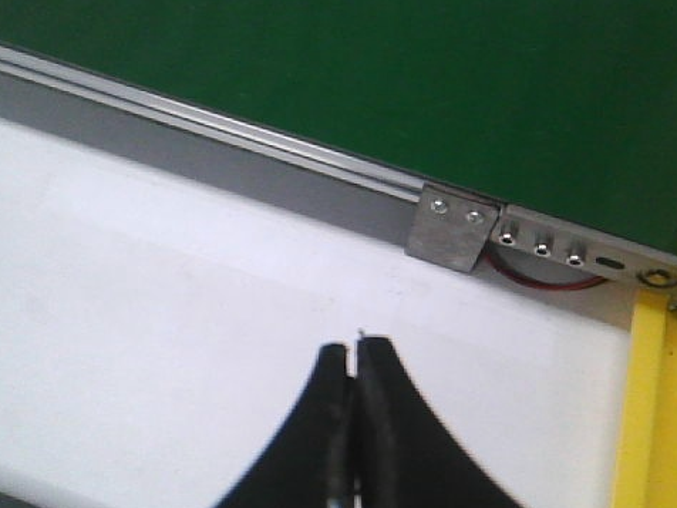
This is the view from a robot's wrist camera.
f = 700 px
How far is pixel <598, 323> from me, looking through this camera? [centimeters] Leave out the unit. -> 34.0
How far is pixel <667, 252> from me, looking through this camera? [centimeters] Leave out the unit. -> 27.7
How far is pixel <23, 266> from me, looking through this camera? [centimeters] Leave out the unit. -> 34.1
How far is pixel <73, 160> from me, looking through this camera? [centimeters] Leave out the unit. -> 36.5
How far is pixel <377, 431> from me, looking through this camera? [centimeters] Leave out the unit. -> 8.6
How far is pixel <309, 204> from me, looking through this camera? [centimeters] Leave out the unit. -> 36.0
